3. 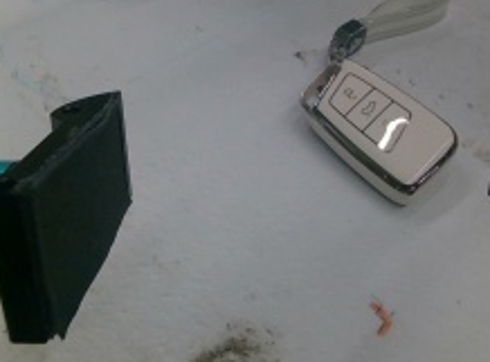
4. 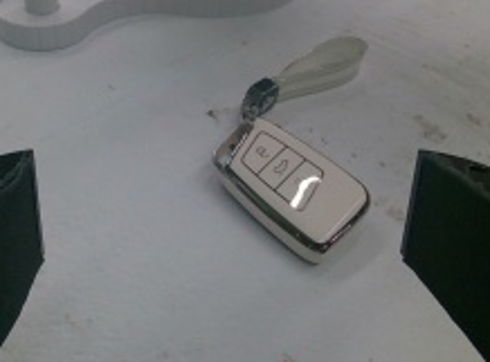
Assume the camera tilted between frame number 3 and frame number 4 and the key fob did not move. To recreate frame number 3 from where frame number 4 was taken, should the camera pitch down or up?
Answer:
Down.
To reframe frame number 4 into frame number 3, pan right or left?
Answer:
Left.
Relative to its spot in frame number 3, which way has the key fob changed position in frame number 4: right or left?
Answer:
Left.
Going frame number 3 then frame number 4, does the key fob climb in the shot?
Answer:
No.
